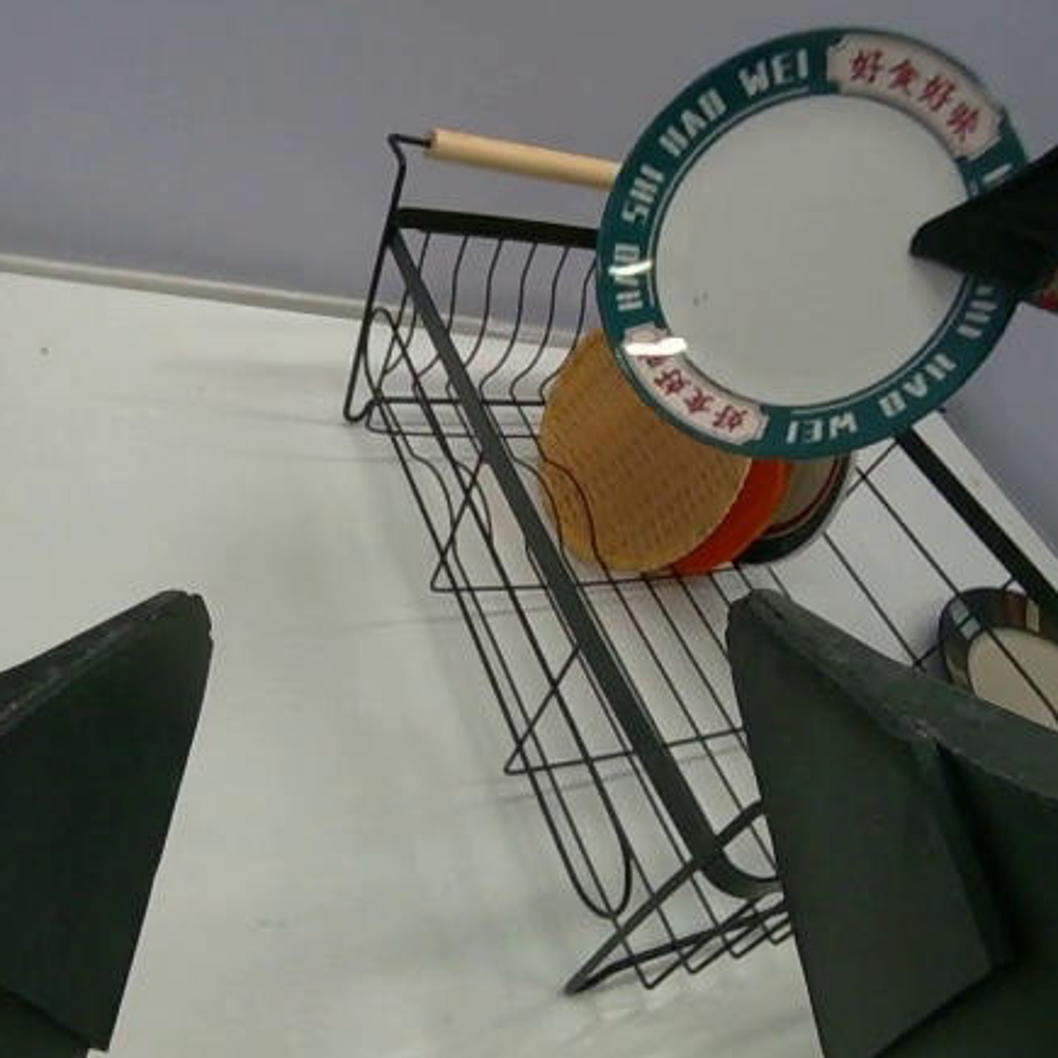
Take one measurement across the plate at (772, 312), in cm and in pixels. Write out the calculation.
Real span ≈ 19.2 cm
Edge pixels: (797, 459), (819, 29)
Apparent span = √((819 − 797)² + (459 − 29)²) = 431 px
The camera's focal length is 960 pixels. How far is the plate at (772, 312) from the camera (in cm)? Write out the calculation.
Distance from the camera = focal length × real span / apparent span = 960 × 19.2 / 431 = 42.8 cm
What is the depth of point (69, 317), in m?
0.628
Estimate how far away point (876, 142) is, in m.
0.420
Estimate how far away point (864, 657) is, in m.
0.109
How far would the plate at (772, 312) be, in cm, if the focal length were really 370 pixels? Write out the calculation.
Distance from the camera = focal length × real span / apparent span = 370 × 19.2 / 431 = 16.5 cm
